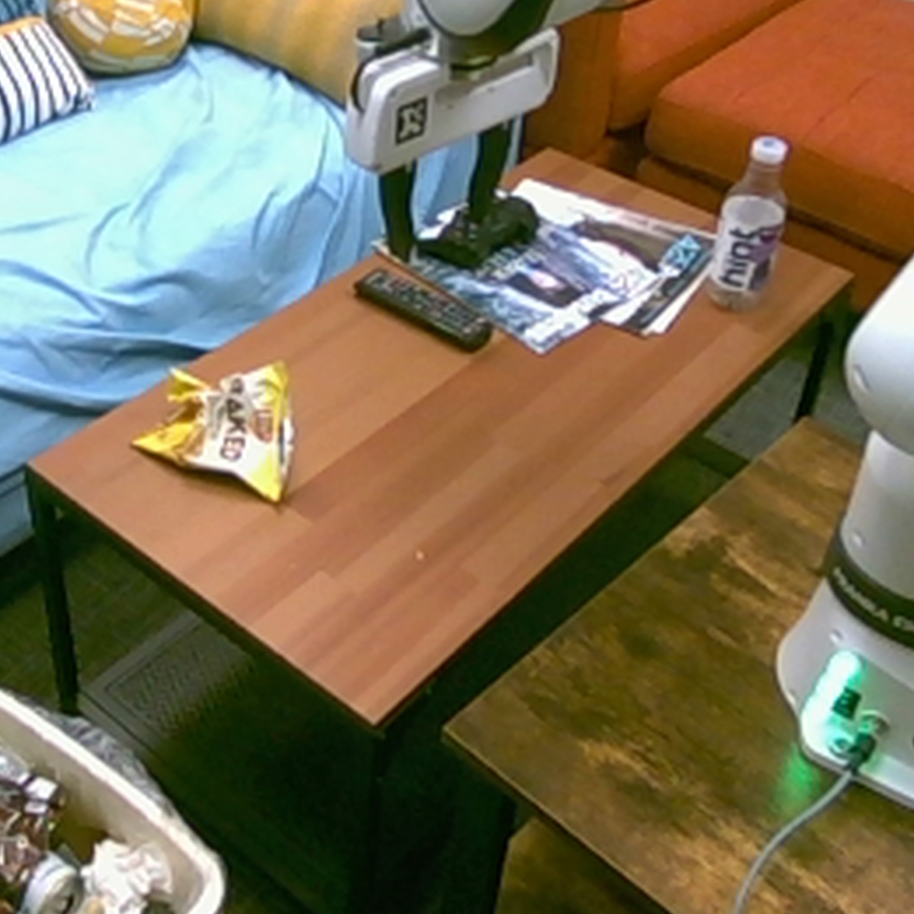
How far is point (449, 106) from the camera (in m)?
1.039
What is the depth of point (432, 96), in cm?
102.4
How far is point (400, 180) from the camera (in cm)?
105.1
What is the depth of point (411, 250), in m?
1.099
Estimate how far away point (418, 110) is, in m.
1.019
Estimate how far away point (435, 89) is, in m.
1.023
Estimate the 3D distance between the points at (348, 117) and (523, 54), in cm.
16.2
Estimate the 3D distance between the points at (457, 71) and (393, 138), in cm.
6.8
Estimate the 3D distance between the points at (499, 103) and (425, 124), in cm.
8.1
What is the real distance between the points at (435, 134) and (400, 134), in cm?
3.9
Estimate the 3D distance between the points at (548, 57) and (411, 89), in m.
0.149
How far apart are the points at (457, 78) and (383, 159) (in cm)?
8.6
